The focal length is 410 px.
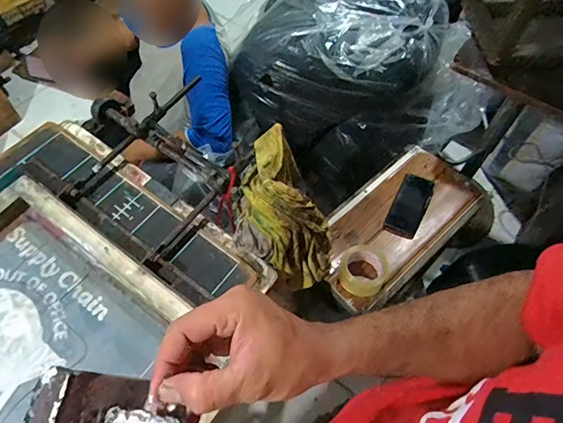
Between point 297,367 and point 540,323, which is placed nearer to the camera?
point 297,367

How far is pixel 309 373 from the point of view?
0.282 metres

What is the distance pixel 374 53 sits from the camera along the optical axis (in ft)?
3.544

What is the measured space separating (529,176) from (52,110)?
2201 mm

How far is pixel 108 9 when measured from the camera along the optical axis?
1.432 meters

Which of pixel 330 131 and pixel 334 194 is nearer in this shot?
pixel 330 131

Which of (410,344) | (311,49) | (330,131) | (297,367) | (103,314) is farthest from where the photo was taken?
(330,131)

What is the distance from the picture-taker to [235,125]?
4.283ft

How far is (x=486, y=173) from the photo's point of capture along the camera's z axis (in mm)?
1699

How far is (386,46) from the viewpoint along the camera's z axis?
42.45 inches

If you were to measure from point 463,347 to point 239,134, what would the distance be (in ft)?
3.350

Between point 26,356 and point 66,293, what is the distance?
113 millimetres

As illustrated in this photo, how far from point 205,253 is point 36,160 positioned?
41.7cm

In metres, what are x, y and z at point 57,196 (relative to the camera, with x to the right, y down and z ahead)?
(-0.424, -0.028, 0.767)

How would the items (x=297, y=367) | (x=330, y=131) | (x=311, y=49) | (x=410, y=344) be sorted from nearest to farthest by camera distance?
(x=297, y=367)
(x=410, y=344)
(x=311, y=49)
(x=330, y=131)

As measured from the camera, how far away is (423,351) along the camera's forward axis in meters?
0.333

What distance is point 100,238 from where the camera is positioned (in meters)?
0.729

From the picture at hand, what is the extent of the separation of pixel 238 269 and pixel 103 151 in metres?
0.400

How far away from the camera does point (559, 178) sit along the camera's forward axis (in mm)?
1560

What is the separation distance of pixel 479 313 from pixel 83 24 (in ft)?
5.201

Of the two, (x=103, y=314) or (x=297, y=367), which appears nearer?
(x=297, y=367)

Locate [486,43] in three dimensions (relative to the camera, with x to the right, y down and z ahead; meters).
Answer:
(0.510, -0.418, 1.012)

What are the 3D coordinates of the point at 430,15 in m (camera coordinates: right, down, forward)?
(0.418, -0.546, 1.134)
